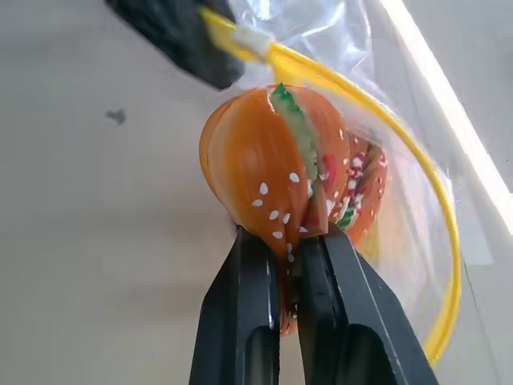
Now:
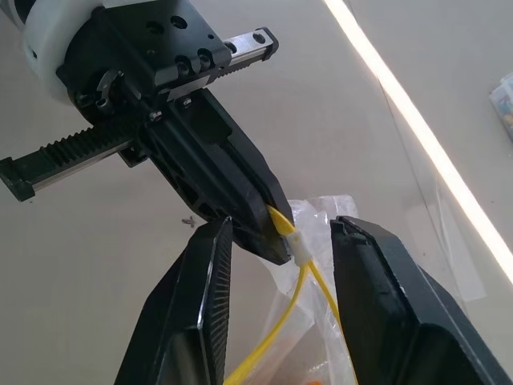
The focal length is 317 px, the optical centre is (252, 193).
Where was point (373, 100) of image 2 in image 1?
[375, 25]
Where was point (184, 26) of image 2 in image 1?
out of view
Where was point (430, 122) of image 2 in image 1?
[440, 61]
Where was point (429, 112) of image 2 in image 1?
[440, 51]
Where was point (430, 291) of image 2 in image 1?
on the gripper
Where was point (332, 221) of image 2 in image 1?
on the gripper
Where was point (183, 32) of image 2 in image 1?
out of view
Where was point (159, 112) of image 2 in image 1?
moved
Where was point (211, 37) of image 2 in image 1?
out of view
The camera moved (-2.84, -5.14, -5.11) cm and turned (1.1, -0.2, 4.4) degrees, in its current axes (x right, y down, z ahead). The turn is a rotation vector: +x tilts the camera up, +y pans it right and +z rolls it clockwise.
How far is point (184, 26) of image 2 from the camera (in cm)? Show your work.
Same point in image 1: out of view, so can't triangulate
Depth by eye ≈ 11.5 cm
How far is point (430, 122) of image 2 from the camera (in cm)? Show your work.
Same point in image 1: (440, 61)
Lens distortion: small
Corrected for the turn = (440, 61) rotated by (-1.1, 0.2, -4.4) degrees = (430, 54)
Parallax in y = 54 - 122 = -68 px
Pixels from centre = 54 - 193 = -139 px
Depth = (focal length · move down - pixels from centre · move ahead) / parallax = (317 · (-5.14) - (-139) · (-5.11)) / (-68) = (-1629.38 - 710.29) / (-68) = -2339.67 / (-68) = 34.4 cm
